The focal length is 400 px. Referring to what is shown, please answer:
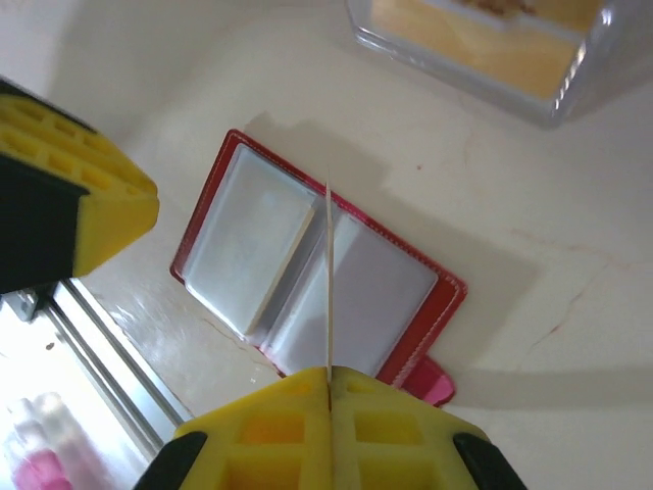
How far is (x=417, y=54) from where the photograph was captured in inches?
7.19

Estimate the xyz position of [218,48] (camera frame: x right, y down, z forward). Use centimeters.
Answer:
(-6.3, -11.8, 23.8)

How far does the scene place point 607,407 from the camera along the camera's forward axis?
156 millimetres

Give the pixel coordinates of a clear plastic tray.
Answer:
(480,46)

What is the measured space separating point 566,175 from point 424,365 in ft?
0.333

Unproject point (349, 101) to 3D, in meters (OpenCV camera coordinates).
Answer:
(0.012, -0.072, 0.200)

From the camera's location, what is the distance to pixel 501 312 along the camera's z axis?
0.173 m

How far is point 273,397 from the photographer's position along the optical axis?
75mm

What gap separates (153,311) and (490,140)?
0.240 metres

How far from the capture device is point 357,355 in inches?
7.79

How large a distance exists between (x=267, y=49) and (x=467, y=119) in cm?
11.9

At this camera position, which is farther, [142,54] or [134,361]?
[134,361]

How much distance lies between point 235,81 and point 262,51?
24 millimetres

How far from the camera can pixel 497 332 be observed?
174 millimetres

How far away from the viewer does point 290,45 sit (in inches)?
8.46

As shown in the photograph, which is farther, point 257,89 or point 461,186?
point 257,89

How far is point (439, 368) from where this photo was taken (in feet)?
0.607

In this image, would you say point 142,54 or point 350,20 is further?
point 142,54
